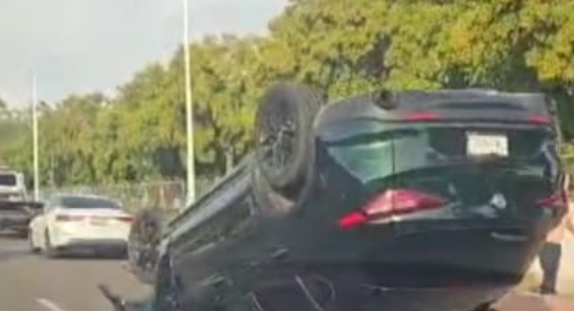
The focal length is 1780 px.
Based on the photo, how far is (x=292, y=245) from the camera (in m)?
9.15

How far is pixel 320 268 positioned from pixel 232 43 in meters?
14.5

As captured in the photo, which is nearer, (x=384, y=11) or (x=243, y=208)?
(x=243, y=208)

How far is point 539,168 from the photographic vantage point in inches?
388

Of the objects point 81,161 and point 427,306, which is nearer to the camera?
point 427,306

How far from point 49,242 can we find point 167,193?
11296 millimetres

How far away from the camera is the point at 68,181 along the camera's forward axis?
33645 millimetres

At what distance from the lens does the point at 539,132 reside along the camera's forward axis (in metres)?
9.87

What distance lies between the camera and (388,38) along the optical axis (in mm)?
26337

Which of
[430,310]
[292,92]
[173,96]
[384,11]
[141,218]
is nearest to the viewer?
[430,310]

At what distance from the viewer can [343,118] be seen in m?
9.26

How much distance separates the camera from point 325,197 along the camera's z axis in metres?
9.01

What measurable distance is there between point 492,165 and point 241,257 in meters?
1.46

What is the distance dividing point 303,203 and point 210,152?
872 cm

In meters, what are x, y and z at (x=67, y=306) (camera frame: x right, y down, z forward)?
(-2.03, 1.40, 16.56)

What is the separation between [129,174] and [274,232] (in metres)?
14.6

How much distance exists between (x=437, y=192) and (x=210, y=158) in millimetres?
8180

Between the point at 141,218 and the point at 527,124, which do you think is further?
the point at 141,218

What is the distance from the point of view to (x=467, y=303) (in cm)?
875

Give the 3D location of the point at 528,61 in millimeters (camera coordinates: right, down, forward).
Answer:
(4167, -1617, 30617)

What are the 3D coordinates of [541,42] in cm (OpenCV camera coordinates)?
(437, -195, 3055)

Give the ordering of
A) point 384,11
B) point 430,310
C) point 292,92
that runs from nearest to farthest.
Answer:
point 430,310 < point 292,92 < point 384,11

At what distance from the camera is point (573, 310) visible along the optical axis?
11503mm
